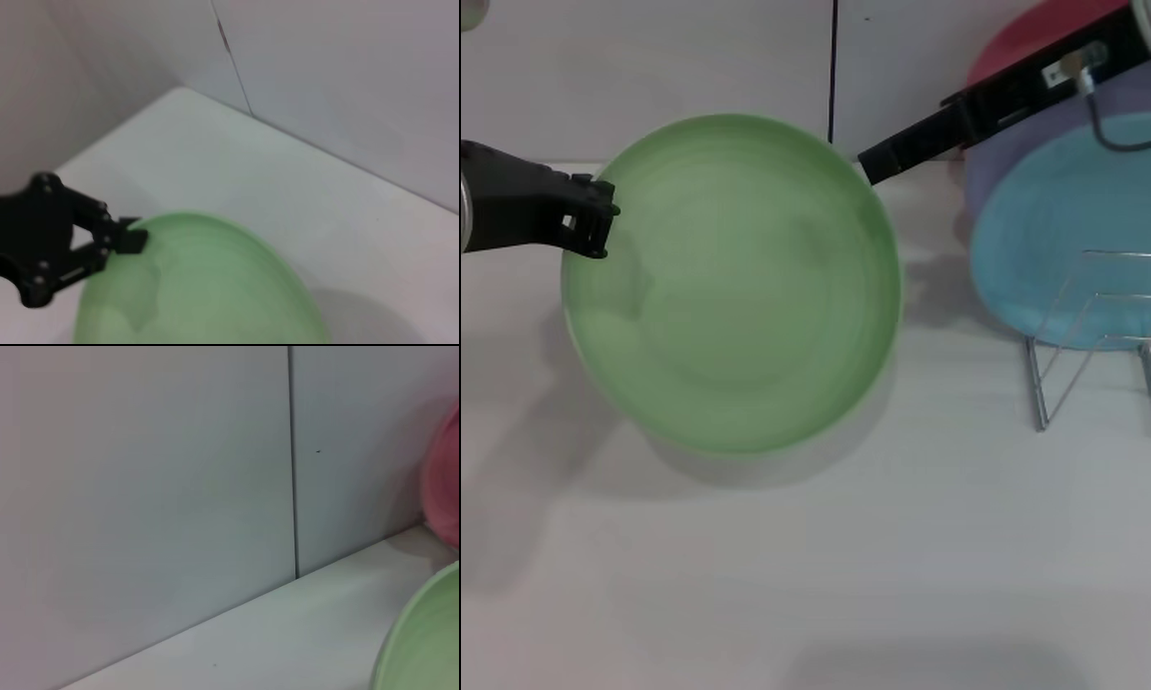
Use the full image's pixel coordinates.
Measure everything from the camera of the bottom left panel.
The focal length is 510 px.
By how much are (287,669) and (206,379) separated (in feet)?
0.815

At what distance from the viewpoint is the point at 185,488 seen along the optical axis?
40.9 cm

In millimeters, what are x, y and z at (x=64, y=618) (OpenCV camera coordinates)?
(-132, 81, 413)

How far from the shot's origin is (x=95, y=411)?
34.4 centimetres

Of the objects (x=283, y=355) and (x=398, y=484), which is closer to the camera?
(x=283, y=355)

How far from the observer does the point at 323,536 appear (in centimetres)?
52.2

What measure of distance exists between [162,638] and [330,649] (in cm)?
15.3

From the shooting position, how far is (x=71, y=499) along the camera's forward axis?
14.37 inches

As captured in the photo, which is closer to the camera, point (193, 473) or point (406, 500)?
point (193, 473)

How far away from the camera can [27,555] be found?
0.370 m

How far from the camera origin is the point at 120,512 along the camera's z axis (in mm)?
390

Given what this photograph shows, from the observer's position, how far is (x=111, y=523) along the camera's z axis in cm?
39.1

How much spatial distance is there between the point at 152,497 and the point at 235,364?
11.7 centimetres

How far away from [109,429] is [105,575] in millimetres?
123

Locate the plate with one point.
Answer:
(447, 654)

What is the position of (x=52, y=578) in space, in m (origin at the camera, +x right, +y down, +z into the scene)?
(-0.133, 0.045, 0.389)

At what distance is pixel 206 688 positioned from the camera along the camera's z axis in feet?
1.422

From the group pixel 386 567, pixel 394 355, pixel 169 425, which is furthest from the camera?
pixel 386 567
